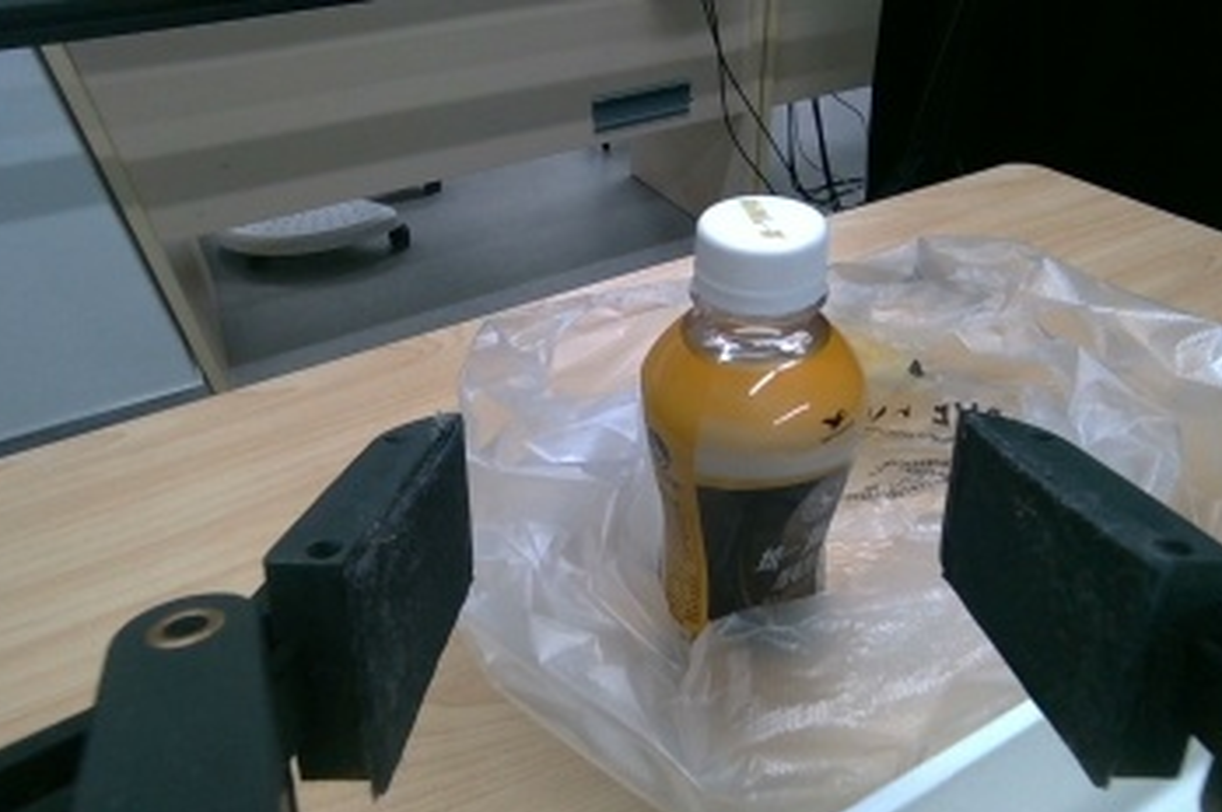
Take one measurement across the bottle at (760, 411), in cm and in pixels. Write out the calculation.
Real span ≈ 5.4 cm
Endpoints: (645, 424), (864, 400)
Span in pixels = sqrt((864 - 645)^2 + (424 - 400)^2) = 220 px
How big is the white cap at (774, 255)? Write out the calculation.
Real span ≈ 2.9 cm
Endpoints: (695, 255), (828, 255)
Span in pixels = 828 - 695 = 133 px
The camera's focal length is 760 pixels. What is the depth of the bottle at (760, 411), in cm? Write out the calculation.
Depth = focal length * real span / span in pixels = 760 * 5.4 / 220 = 18.7 cm
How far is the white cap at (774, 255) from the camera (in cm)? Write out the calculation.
Depth = focal length * real span / span in pixels = 760 * 2.9 / 133 = 16.6 cm
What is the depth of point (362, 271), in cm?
178.0
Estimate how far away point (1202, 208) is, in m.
1.246
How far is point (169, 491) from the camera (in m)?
0.353
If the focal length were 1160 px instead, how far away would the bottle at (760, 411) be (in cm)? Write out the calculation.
Depth = focal length * real span / span in pixels = 1160 * 5.4 / 220 = 28.5 cm
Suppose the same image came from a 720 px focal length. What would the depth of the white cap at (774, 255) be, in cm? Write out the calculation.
Depth = focal length * real span / span in pixels = 720 * 2.9 / 133 = 15.7 cm
